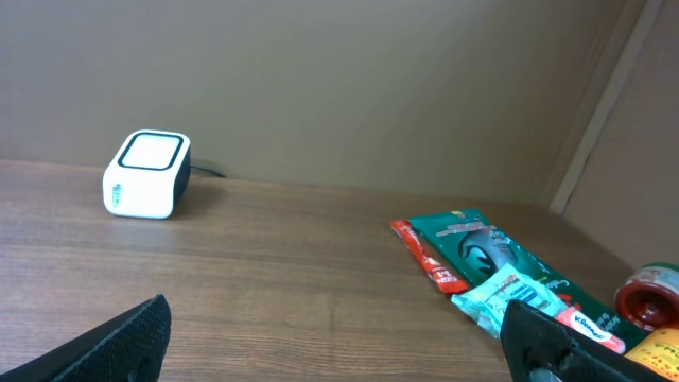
L/R offset from the gripper to the teal packet @ (x=472, y=244)	Right: 0.19 m
depth reading for the teal packet @ (x=472, y=244)	0.50 m
forward distance from the gripper tips along the gripper's pointing direction to the white barcode scanner	0.35 m
lateral correction for the white barcode scanner	Left: 0.25 m
